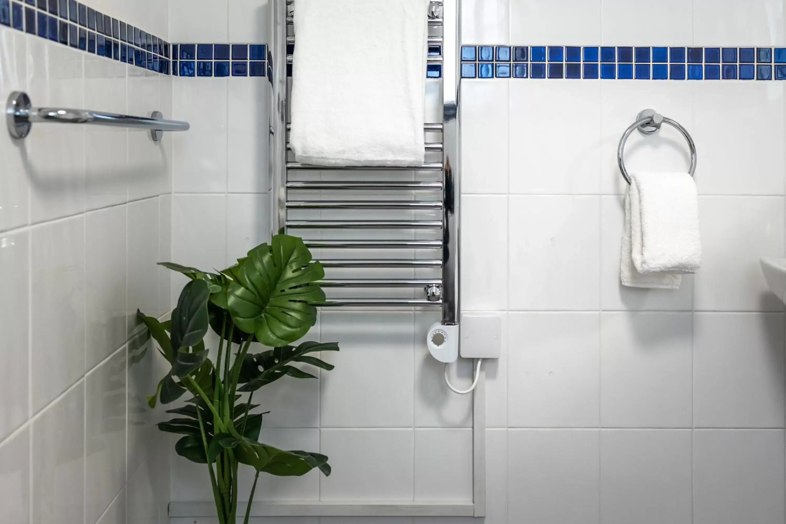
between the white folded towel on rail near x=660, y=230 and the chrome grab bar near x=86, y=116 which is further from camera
The white folded towel on rail sits farther back.

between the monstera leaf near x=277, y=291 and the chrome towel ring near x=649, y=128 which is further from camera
The chrome towel ring sits farther back.

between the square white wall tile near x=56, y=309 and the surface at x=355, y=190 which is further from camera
The surface at x=355, y=190 sits farther back.

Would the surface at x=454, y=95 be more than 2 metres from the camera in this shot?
Yes

